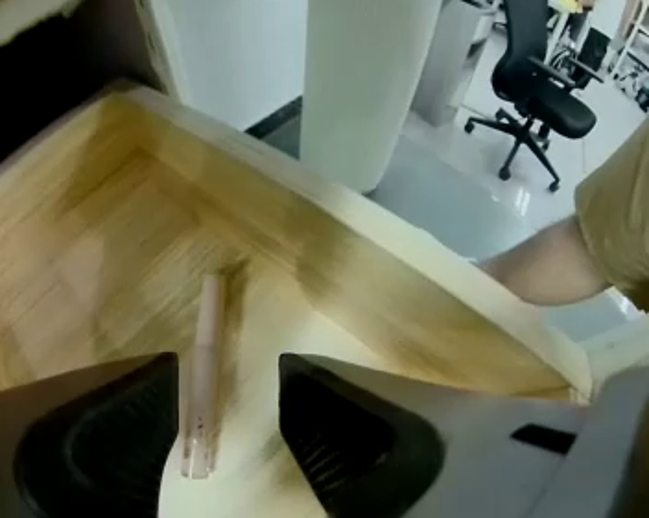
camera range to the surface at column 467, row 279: 3.9 inches.
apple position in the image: Not in the image.
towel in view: No.
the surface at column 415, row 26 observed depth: 17.5 inches.
